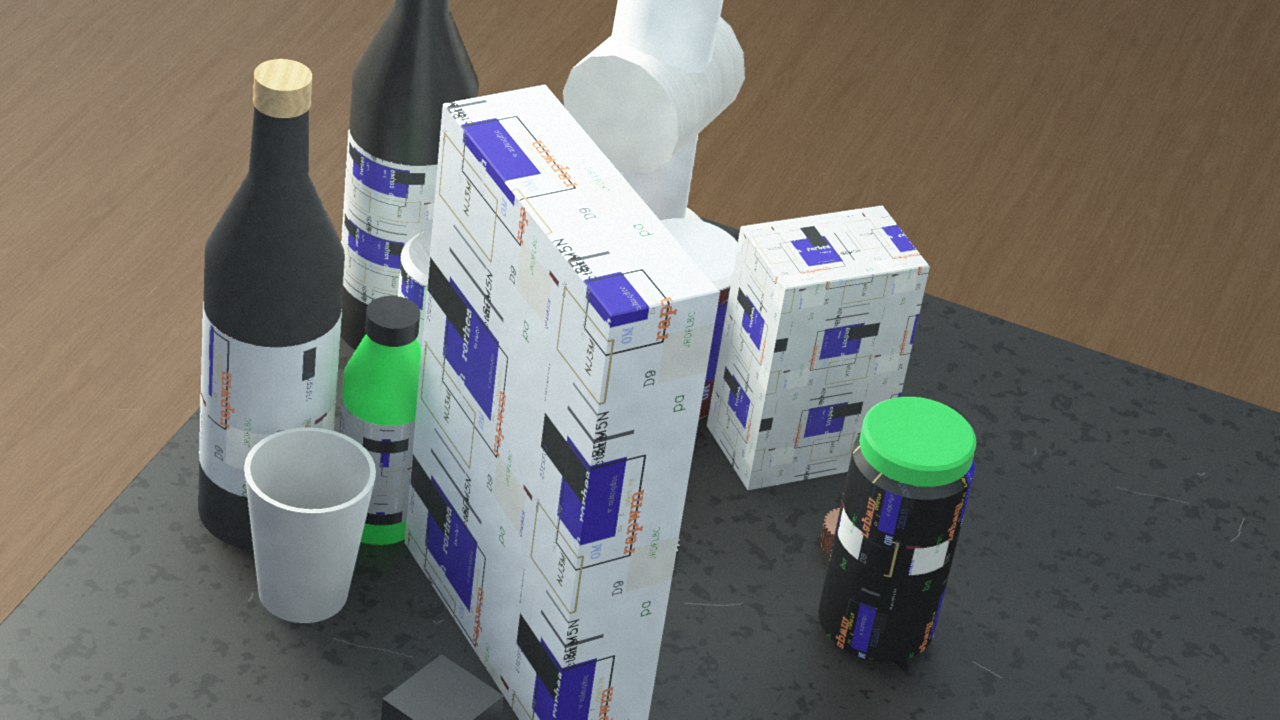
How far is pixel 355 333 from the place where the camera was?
1.768 metres

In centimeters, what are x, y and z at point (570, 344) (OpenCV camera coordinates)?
(-3.4, -0.8, 137.4)

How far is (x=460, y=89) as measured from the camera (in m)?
1.666

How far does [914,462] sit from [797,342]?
157 mm

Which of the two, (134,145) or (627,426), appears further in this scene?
(134,145)

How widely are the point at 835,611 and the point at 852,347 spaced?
16.7 cm

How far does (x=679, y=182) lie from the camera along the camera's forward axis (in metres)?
1.799

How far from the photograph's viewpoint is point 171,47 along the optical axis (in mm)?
3173

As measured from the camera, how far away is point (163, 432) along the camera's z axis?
265.2 cm

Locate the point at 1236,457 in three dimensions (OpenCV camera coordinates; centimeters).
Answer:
(38.0, 6.2, 179.4)

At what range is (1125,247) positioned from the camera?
10.111ft

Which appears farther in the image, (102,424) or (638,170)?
(102,424)

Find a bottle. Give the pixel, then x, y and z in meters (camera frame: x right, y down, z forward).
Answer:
(267,304), at (-0.200, -0.030, 1.510)

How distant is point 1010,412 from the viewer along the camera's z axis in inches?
71.01

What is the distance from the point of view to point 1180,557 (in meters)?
1.711

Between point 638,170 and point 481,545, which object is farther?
point 638,170

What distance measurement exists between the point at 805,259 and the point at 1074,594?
0.845 feet

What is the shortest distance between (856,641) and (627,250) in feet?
1.105
